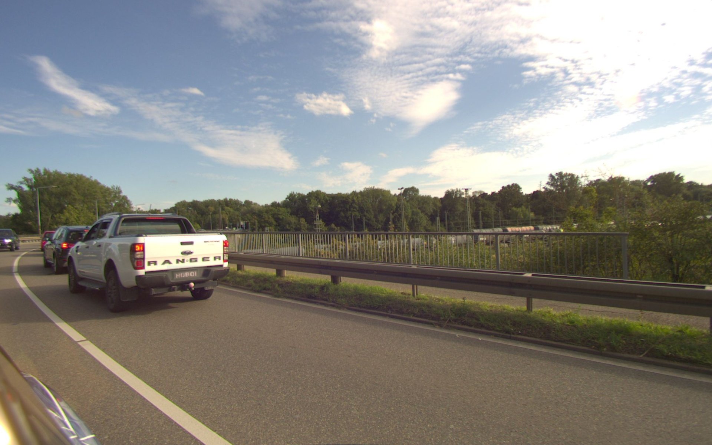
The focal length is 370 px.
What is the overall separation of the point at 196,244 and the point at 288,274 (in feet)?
11.6

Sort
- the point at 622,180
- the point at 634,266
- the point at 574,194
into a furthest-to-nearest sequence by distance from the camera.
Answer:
the point at 622,180, the point at 574,194, the point at 634,266

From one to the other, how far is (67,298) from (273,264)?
174 inches

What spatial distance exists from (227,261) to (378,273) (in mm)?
2930

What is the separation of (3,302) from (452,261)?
34.0ft

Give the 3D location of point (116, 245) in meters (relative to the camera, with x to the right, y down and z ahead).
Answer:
(-4.13, 0.42, 6.54)

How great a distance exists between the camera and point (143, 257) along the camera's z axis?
6019 millimetres

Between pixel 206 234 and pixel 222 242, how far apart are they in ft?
1.10

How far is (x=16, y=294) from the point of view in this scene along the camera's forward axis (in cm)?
869

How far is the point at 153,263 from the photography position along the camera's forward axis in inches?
244

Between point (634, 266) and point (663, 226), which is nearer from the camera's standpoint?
point (663, 226)

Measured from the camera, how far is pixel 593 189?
12.0 m

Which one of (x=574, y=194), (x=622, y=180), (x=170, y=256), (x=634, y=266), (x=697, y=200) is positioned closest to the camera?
(x=170, y=256)

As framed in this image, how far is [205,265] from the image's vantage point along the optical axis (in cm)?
685

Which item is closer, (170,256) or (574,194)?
(170,256)

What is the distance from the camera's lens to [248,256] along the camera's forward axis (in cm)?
980

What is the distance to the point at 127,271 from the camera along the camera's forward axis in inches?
242

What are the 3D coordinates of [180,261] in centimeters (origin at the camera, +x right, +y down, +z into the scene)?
(-300, 70, 651)

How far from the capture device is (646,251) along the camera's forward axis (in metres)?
6.92

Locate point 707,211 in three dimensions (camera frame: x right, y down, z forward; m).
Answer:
(6.60, -0.17, 6.85)

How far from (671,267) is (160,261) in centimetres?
1047

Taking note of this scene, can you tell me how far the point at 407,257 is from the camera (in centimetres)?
1015

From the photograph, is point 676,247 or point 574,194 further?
point 574,194
